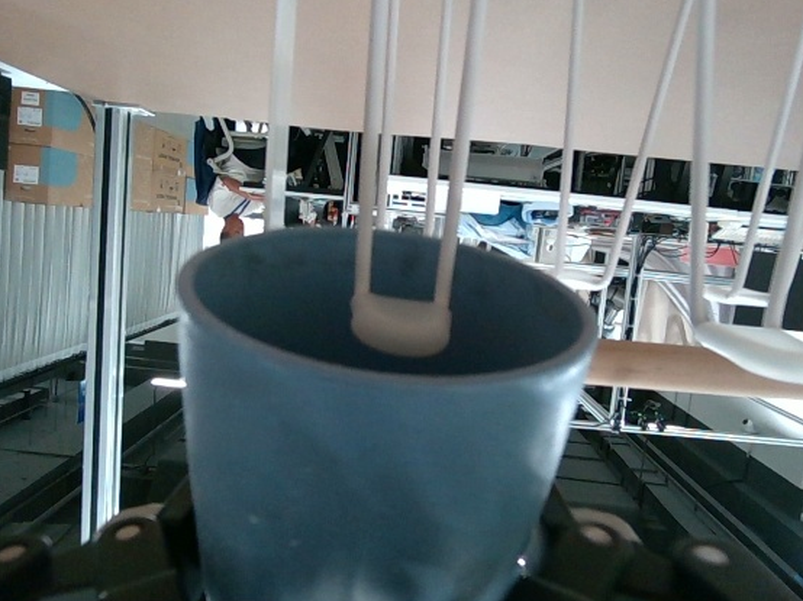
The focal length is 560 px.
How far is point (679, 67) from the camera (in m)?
0.42
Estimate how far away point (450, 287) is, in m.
0.12
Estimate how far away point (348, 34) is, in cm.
41.3
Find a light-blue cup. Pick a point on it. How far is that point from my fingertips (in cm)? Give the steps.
Where the fingertips would meet: pixel (375, 487), depth ≈ 16.4 cm
Light-blue cup: pixel (368, 482), depth ≈ 8.0 cm
Forward = object depth − fingertip depth = 8.0 − 16.4 = -8.4 cm
Right of the fingertips ≈ 0.4 cm
Down from the fingertips ≈ -3.3 cm
Distance = √(forward² + right² + down²) = √((-8.4)² + 0.4² + (-3.3)²) = 9.0 cm
